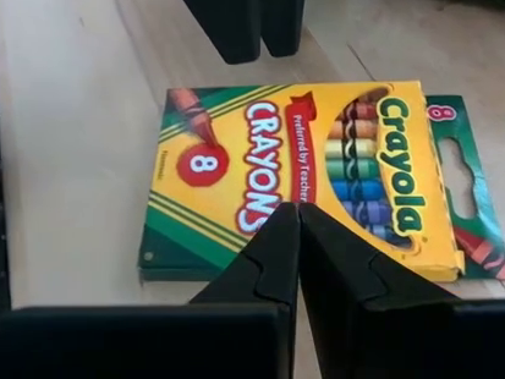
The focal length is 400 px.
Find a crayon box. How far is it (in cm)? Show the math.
Pixel: (325, 144)
Edge pixels: (152, 180), (442, 181)
Size in pixels = sqrt((442 - 152)^2 + (181 - 180)^2) = 290 px
Real size ≈ 9.5 cm
Depth = focal length * real size / size in pixels = 400 * 9.5 / 290 = 13.1 cm
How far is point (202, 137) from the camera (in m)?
0.143
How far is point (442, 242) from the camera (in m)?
0.119
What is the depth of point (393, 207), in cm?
12.5
